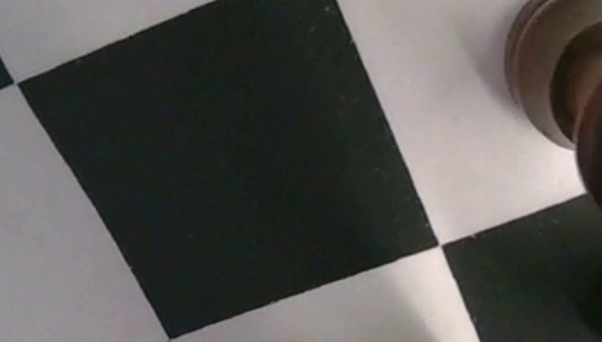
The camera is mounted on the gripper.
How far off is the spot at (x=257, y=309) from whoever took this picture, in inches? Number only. 3.9
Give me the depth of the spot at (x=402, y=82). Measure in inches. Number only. 3.4
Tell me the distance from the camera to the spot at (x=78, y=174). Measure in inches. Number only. 3.7
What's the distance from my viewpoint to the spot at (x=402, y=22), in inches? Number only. 3.3
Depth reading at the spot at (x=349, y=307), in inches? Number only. 3.8
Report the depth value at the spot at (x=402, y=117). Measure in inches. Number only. 3.5
